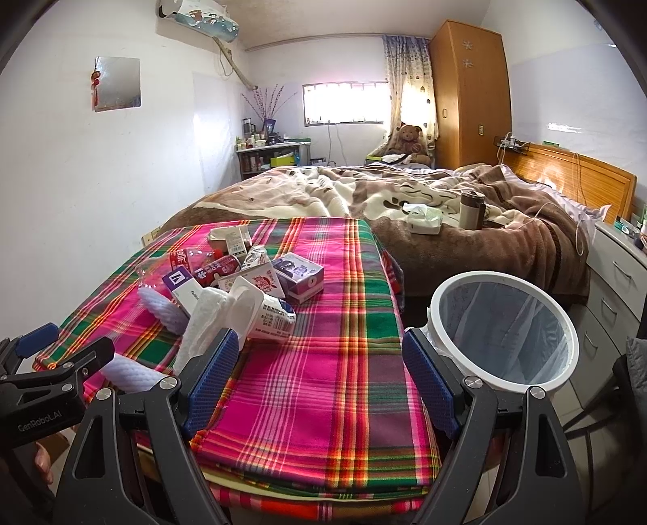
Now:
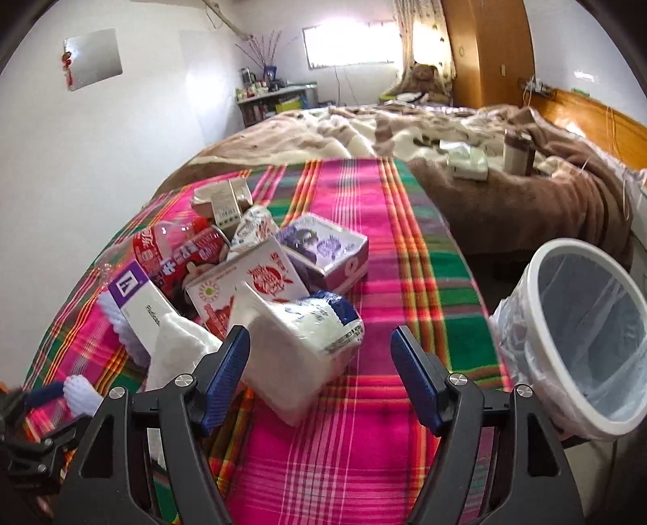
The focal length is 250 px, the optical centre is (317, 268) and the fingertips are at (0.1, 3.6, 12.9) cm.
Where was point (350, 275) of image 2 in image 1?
[311, 287]
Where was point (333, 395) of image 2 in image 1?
[296, 344]
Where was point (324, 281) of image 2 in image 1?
[295, 288]
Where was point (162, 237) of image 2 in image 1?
[190, 257]
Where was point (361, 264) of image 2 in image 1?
[319, 282]
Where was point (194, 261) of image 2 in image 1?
[219, 273]
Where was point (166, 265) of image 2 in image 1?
[200, 273]
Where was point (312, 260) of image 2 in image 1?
[290, 276]
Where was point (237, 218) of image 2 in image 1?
[244, 252]
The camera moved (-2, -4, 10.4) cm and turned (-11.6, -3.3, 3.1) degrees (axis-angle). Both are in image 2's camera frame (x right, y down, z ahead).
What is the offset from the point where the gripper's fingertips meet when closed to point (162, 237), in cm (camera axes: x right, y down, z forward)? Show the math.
Same point in image 1: (190, 257)
Lens distortion: too large to triangulate
Depth ~ 23.5 cm
Right of the camera ~ -17.0 cm
Down from the camera ~ -3.4 cm
Offset = (right, down, depth) - fingertips = (-17.0, -3.4, 23.5) - (0.1, 3.6, 12.9) = (-17.1, -7.0, 10.6) cm
Between the fingers? no
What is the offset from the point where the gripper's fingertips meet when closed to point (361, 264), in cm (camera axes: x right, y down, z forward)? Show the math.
Same point in image 1: (319, 282)
Lens distortion: small
Corrected for the turn = (319, 282) rotated by (11.6, 3.3, -3.1) degrees = (333, 231)
Shift in y = 231 - 264 = -33 px
Pixels from centre = 231 - 268 = -37 px
Depth = (focal length * move down - pixels from centre * move ahead) / shift = (250 * (-4) - (-37) * 10.4) / (-33) = (-1000 - (-384.8)) / (-33) = -615.2 / (-33) = 18.6 cm
Right of the camera = (x - centre x) * depth / focal length = (361 - 317) * 18.6 / 250 = 3.3 cm
Down from the camera = (y - centre y) * depth / focal length = (264 - 268) * 18.6 / 250 = -0.3 cm
Offset = (right, down, depth) - fingertips = (3.3, -0.3, 18.6) - (0.1, 3.6, 12.9) = (3.2, -3.9, 5.7) cm
Between the fingers? no
